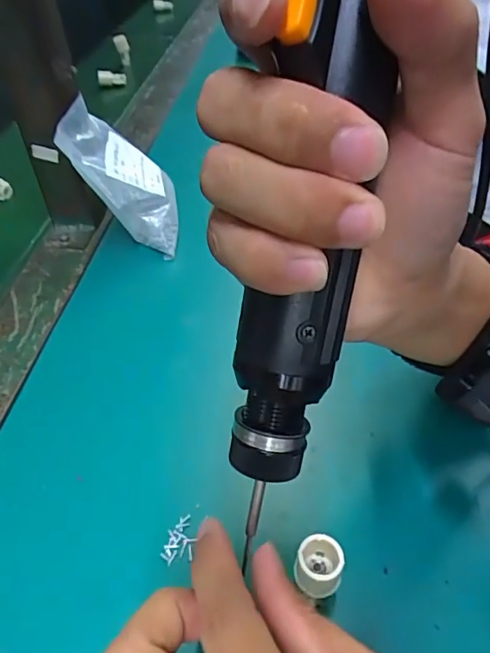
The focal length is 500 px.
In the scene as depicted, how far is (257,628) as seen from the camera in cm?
14.5

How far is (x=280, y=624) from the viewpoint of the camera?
0.529ft

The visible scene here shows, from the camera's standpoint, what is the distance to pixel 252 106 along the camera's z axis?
12.5cm

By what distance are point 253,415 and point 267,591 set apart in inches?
2.48

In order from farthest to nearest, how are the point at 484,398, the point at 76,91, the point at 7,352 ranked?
the point at 76,91, the point at 7,352, the point at 484,398

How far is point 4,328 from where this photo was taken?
35.9 cm

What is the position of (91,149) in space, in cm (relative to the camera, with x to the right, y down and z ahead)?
(-12.6, -14.4, 40.8)

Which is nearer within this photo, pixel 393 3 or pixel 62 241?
pixel 393 3

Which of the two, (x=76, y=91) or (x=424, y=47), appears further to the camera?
(x=76, y=91)

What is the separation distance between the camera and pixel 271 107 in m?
0.12

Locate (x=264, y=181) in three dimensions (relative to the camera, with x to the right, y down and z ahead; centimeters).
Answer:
(0.5, -3.7, 12.8)

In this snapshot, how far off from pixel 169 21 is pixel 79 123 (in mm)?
927

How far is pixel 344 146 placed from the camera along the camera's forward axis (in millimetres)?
125

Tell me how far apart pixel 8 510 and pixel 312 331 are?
0.21 meters

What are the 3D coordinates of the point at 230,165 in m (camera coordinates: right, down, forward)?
(-0.004, -0.042, 0.131)

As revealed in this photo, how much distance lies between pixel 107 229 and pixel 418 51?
14.27 inches

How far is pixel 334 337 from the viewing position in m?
0.15

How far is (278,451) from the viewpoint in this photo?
0.16 metres

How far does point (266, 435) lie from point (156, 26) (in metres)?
1.22

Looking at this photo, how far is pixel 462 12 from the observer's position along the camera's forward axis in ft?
0.39

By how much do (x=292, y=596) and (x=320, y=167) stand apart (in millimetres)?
137

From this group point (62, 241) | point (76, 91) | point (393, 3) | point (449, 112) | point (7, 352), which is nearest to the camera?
point (393, 3)
